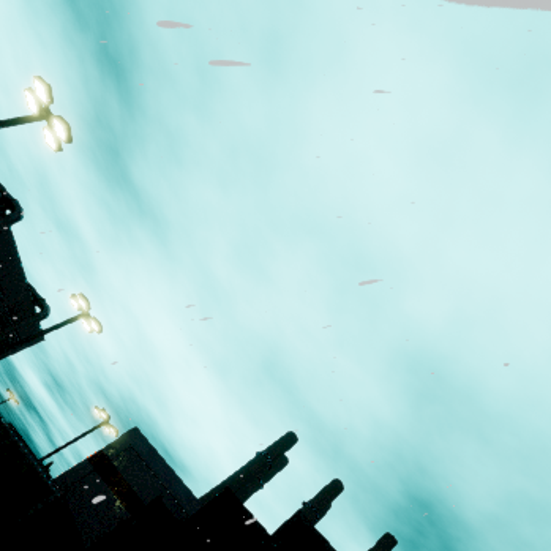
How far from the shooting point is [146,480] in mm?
32386

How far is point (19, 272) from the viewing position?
5612 centimetres

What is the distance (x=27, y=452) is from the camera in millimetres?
13785

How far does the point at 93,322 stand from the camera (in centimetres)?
2649

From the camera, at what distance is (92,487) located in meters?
31.8

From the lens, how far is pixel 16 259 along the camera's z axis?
5494 cm

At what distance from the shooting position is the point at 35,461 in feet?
44.7

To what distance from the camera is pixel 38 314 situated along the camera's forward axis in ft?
194

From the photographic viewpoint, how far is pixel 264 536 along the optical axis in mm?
15601
